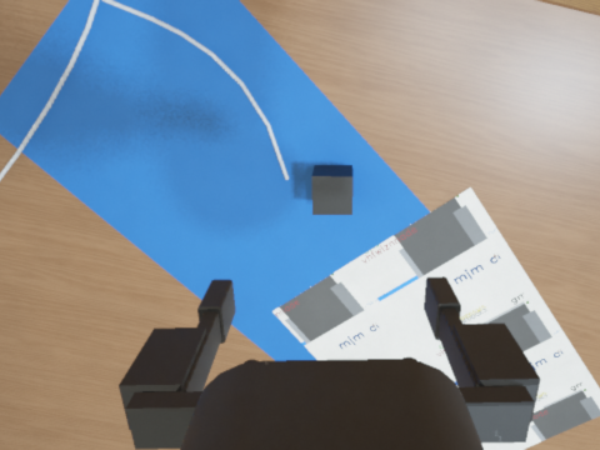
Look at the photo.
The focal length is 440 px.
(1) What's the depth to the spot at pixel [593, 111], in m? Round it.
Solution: Estimated at 0.31 m.
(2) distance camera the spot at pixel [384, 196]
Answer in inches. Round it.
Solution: Approximately 14 in.
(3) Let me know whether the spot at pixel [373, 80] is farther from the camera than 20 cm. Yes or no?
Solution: yes
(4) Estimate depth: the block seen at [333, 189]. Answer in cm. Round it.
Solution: Maybe 33 cm.
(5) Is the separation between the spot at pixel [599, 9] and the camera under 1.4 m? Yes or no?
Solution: yes
